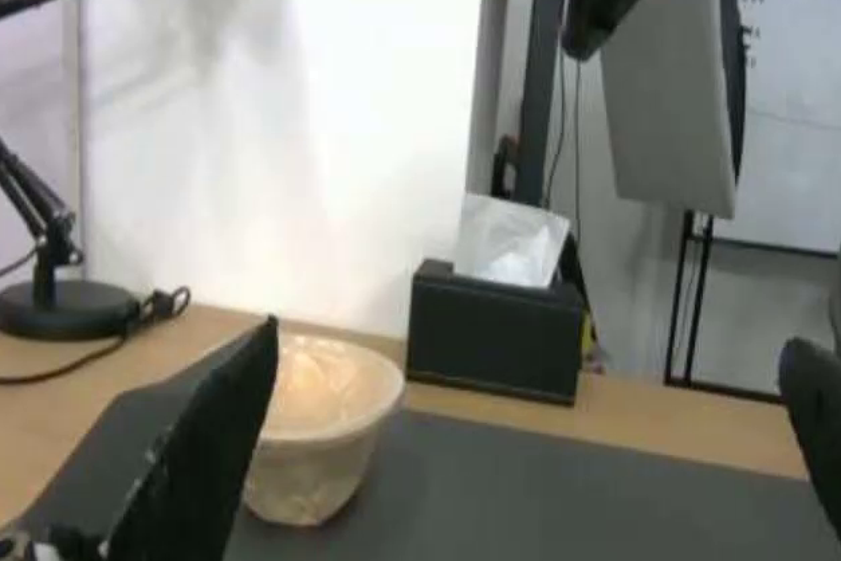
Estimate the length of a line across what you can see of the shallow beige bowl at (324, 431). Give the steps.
True span ≈ 15.4 cm
Edge pixels: (304, 526), (345, 341)
Apparent span = √((345 − 304)² + (526 − 341)²) = 189 px
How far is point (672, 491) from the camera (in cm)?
58.4
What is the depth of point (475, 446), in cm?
61.4
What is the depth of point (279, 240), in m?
0.89
